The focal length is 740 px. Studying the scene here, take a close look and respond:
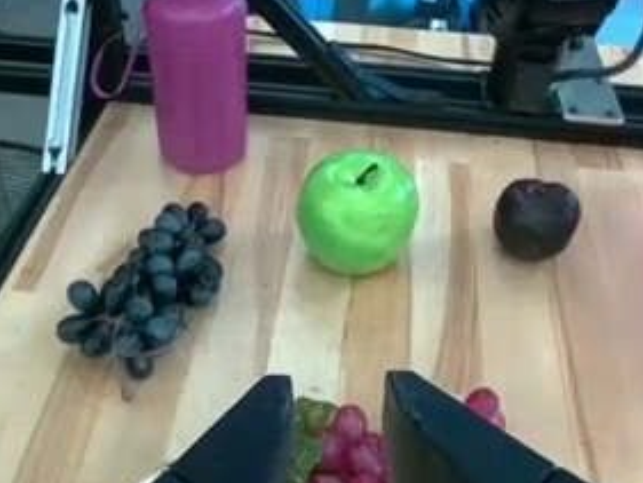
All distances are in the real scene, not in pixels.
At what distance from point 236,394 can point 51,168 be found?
0.267m

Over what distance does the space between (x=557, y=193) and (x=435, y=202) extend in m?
0.097

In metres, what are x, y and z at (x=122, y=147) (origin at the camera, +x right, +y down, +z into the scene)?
(-0.164, -0.077, 0.613)

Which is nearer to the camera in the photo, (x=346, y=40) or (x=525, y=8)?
(x=525, y=8)

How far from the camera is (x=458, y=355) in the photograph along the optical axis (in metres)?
0.467

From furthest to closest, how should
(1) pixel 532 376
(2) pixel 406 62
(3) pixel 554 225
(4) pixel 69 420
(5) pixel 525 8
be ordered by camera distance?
(2) pixel 406 62 → (5) pixel 525 8 → (3) pixel 554 225 → (1) pixel 532 376 → (4) pixel 69 420

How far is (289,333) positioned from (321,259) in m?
0.056

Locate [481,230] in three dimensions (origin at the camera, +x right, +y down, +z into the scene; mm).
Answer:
(117, -8, 559)

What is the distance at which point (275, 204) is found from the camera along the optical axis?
56.9 centimetres

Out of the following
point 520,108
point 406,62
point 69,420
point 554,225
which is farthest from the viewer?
point 406,62

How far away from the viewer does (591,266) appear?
0.534 metres

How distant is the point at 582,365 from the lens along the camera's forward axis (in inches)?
18.35

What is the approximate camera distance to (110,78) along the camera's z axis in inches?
24.96

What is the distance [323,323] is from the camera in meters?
0.480

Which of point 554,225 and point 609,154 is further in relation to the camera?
point 609,154

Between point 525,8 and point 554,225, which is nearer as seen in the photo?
point 554,225

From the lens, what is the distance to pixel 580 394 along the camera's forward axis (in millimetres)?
449

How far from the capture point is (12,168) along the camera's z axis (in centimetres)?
106.7

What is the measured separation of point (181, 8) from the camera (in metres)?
0.509

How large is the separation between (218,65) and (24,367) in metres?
0.247

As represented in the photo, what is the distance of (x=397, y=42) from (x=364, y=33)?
3.6cm

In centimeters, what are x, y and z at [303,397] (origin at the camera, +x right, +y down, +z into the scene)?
(-1.0, 8.3, 39.3)

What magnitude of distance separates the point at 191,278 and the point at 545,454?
0.233 m
